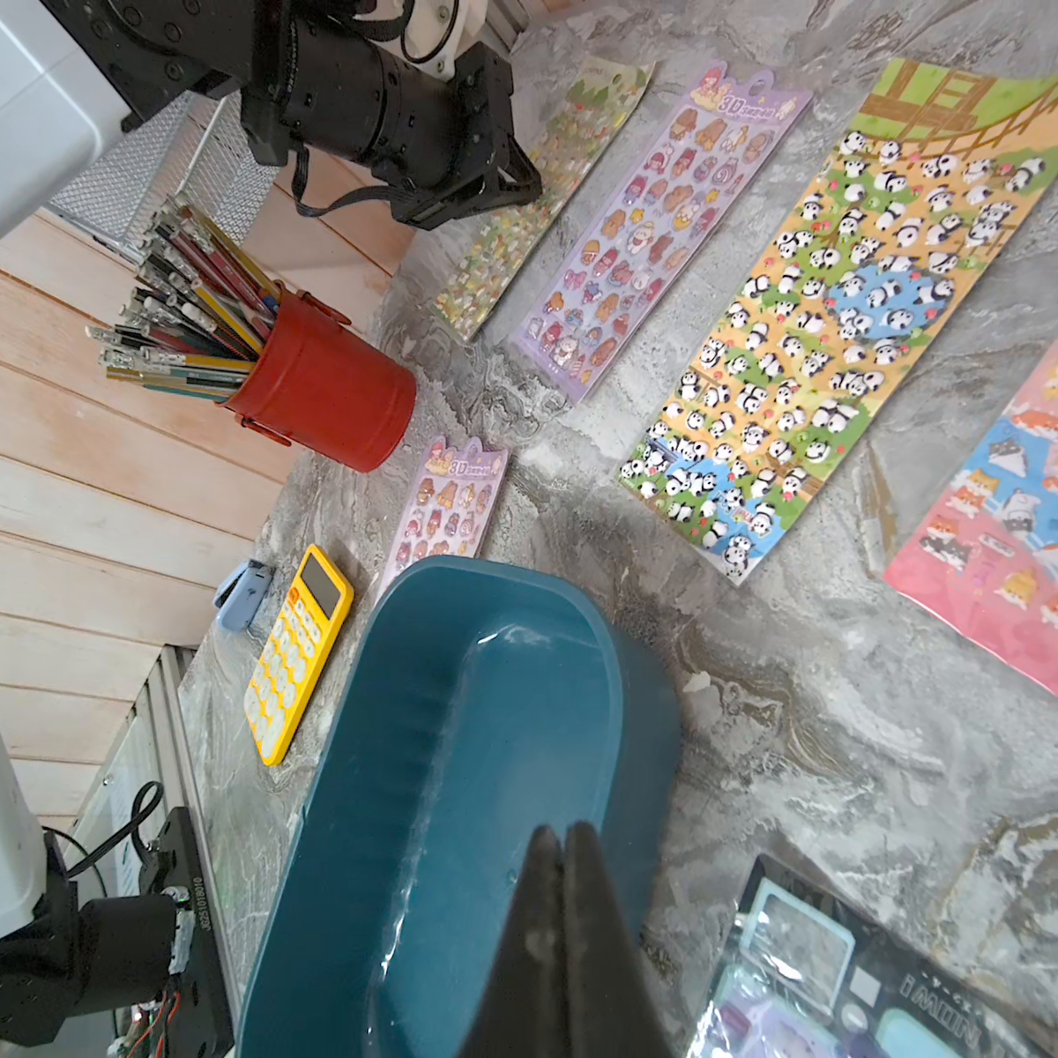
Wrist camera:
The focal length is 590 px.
Would the red pencil cup make it through a 70 mm-wide passage?
no
Give me the depth of the red pencil cup.
433 mm
